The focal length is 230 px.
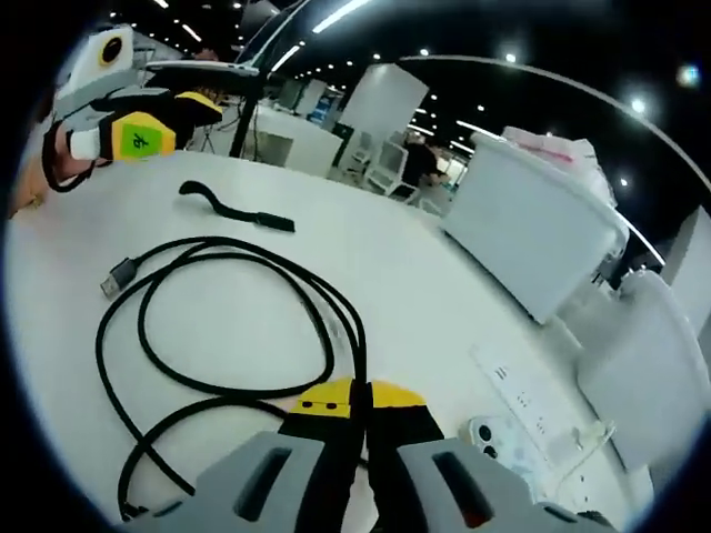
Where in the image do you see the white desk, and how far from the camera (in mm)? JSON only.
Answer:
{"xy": [367, 255], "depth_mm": 287}

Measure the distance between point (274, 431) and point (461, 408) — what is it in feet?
0.459

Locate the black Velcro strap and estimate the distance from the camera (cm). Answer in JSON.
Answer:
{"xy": [230, 214], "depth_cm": 21.4}

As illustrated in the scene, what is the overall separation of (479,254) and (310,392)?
0.511 metres

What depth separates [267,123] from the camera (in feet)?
4.745

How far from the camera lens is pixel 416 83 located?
3.719 meters

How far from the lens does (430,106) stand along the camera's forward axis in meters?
4.506

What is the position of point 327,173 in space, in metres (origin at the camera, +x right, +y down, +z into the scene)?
(-0.367, -0.831, 1.943)

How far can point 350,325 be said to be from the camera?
0.167 metres

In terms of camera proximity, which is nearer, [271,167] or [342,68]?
[271,167]

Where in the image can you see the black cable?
[211,333]

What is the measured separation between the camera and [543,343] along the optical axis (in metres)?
0.344

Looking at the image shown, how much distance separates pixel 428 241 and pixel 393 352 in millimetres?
329

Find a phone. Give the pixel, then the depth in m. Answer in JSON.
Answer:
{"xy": [494, 444], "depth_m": 0.114}

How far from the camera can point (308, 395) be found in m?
0.084

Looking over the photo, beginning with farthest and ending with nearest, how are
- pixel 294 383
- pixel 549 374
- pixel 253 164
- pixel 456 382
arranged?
pixel 253 164, pixel 549 374, pixel 456 382, pixel 294 383

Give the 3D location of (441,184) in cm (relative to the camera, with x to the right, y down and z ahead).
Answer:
(90.5, -102.7, 269.5)

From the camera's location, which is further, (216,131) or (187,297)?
(216,131)

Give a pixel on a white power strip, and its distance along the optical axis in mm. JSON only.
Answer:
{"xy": [522, 389], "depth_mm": 202}

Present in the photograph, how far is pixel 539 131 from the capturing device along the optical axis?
2.928 m

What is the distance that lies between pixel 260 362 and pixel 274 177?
0.350 metres

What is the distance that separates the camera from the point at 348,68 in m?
3.927
